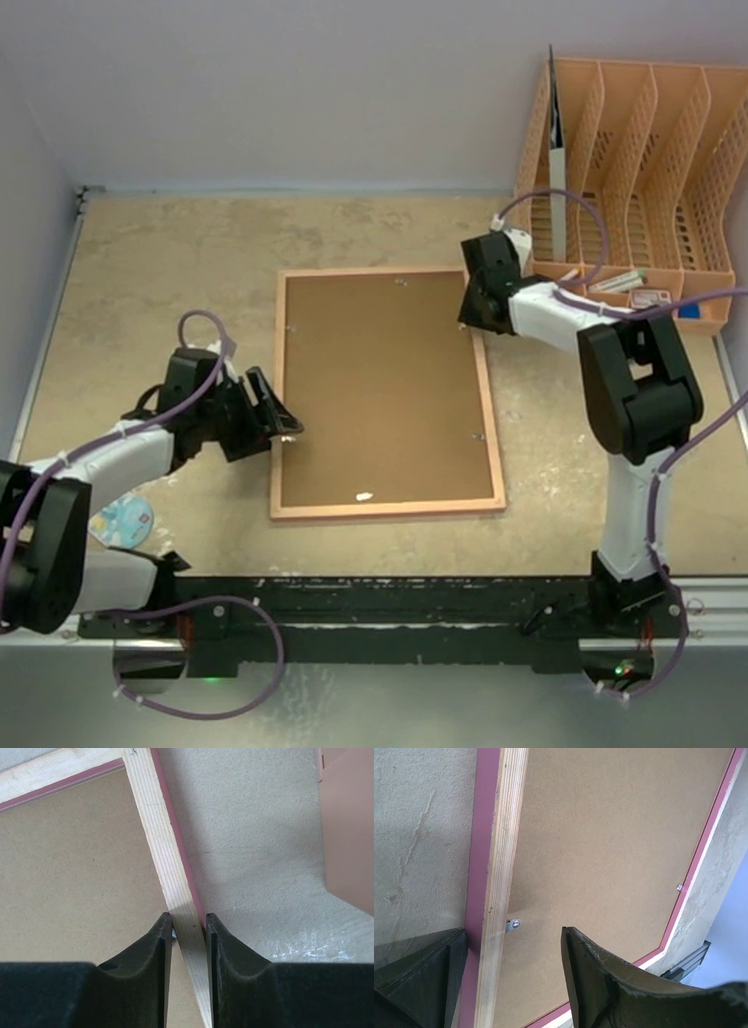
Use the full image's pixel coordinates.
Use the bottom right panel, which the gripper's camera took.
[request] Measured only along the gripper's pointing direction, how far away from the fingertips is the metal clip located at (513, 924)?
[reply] Something like 1.6 centimetres.
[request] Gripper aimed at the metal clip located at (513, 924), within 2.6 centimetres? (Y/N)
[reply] Y
